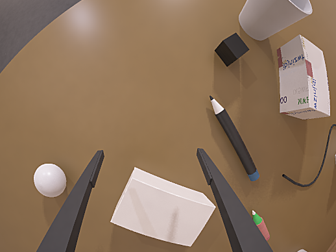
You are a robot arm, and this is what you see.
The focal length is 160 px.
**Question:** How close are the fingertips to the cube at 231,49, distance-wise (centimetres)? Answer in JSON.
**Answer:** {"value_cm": 16.3}

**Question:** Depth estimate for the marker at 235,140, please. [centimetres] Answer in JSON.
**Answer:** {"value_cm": 18.2}

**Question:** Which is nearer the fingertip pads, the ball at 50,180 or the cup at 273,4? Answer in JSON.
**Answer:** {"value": "ball"}

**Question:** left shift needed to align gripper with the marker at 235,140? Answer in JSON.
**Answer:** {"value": false}

